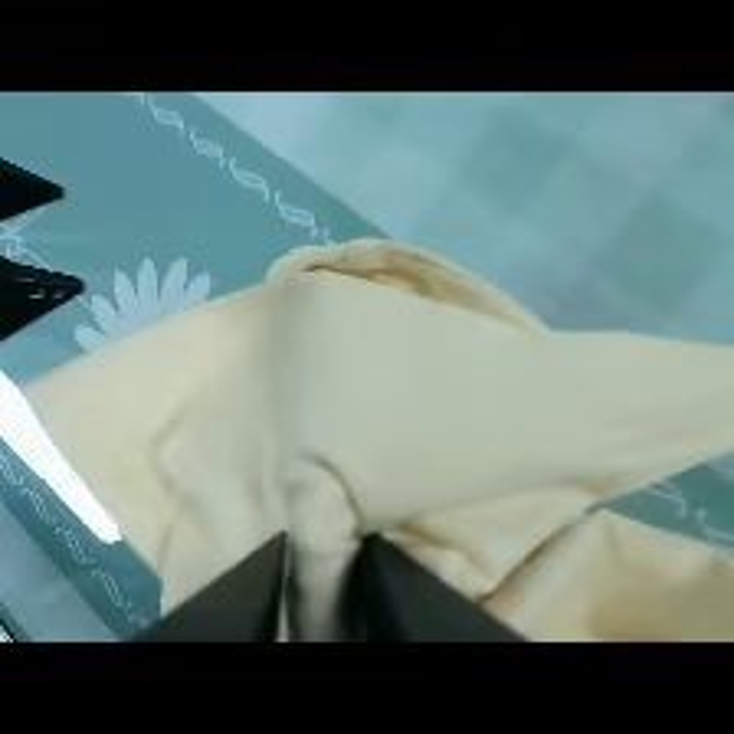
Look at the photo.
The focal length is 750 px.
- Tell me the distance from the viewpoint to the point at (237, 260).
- 399 millimeters
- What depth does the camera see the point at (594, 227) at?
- 312 millimeters
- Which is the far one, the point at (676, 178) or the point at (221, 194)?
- The point at (221, 194)
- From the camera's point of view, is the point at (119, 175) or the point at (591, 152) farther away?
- The point at (119, 175)
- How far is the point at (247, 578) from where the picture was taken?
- 159 millimeters
